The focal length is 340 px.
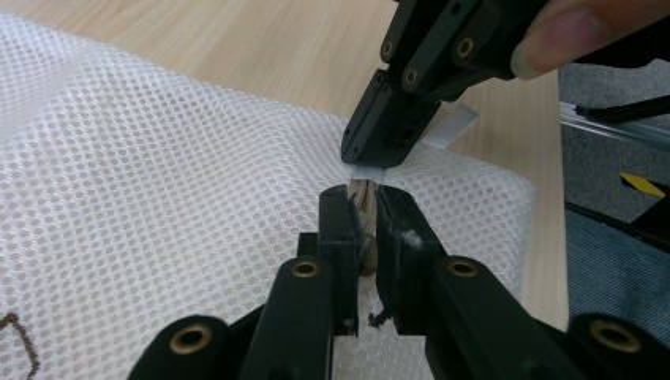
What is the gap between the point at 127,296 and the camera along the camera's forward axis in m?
0.119

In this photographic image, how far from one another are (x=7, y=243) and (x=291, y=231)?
0.102 meters

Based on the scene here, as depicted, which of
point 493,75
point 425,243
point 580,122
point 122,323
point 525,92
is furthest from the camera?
point 580,122

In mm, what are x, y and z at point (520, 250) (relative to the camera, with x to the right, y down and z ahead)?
(73, 24, 135)

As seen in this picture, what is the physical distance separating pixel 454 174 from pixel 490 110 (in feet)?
0.198

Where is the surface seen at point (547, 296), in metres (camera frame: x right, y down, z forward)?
(0.084, 0.042, 0.135)

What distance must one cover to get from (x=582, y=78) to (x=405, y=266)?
1611 millimetres

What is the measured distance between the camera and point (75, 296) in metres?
0.118

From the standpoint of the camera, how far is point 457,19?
0.092 m

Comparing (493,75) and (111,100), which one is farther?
(111,100)

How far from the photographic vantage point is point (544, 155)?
17.0 centimetres

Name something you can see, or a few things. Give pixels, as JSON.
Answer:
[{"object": "mesh bag", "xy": [160, 181]}]

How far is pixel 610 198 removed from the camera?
1.057 meters

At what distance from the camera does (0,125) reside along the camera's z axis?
145 millimetres

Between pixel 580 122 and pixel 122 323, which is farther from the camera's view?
pixel 580 122

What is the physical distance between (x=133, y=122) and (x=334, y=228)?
12.2cm

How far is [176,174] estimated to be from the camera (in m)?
0.144

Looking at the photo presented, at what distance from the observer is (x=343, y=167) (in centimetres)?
15.0
